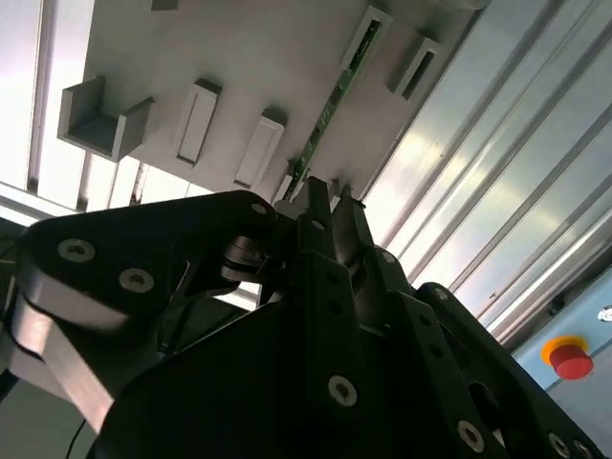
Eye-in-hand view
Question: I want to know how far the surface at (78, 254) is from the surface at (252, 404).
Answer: 4.3cm

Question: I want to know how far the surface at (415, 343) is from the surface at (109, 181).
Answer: 28.4cm

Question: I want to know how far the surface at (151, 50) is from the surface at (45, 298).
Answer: 21.6cm

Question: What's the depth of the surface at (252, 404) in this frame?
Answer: 6.4cm

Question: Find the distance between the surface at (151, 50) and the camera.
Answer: 23.7cm

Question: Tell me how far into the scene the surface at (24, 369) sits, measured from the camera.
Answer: 8.0cm

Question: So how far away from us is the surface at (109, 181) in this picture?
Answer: 29.7cm

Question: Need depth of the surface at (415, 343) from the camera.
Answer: 8.5cm

